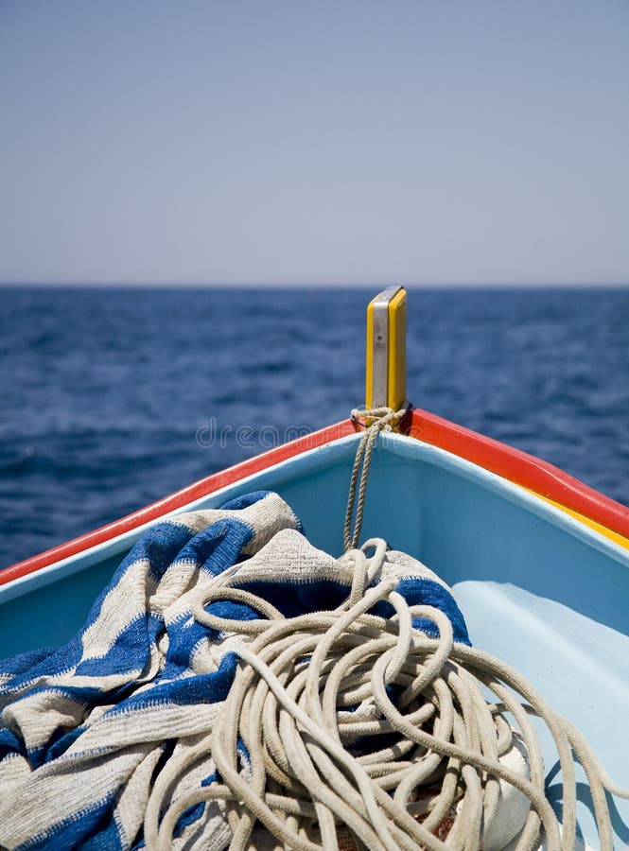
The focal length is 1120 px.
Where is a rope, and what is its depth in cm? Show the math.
Position in the image: (364, 465)
Edges: (345, 550), (379, 408)
Apparent span = √((379 - 345)² + (550 - 408)²) = 146 px
Real span ≈ 32.0 cm
Depth = focal length × real span / apparent span = 1120 × 32.0 / 146 = 245.5 cm
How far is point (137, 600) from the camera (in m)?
2.009
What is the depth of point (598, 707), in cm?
202.4
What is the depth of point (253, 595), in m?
2.003
